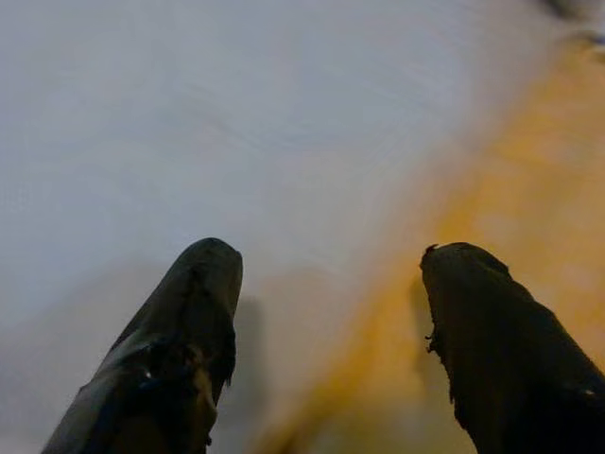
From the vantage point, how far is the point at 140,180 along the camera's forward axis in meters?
0.152

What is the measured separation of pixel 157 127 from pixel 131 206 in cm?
4.3

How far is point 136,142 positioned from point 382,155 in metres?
0.109

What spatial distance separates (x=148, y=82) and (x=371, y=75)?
118 mm

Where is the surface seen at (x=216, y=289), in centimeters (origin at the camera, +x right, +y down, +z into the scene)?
(-1.9, 1.4, 7.9)

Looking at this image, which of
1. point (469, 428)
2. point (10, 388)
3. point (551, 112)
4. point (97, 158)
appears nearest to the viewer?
point (469, 428)

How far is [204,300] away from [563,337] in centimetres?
6.5

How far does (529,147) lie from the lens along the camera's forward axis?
0.605 feet

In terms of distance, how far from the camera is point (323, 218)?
14.9 cm

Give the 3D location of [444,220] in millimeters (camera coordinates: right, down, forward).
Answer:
(55, -1, 151)

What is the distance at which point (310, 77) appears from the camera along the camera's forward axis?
204 millimetres

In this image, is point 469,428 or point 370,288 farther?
point 370,288

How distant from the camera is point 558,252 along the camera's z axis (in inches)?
5.63

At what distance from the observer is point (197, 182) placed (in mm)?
156

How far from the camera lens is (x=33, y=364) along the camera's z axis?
0.115 m

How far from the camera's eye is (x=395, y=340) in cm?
12.1

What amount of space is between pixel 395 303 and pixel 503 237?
0.052 metres

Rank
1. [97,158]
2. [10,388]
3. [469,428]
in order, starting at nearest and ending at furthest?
[469,428]
[10,388]
[97,158]

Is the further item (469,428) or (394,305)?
(394,305)

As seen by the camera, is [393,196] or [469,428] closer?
[469,428]

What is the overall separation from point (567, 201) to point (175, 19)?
0.215 metres

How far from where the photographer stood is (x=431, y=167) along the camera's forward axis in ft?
0.573

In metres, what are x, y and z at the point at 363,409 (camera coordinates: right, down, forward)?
(0.017, 0.054, 0.111)
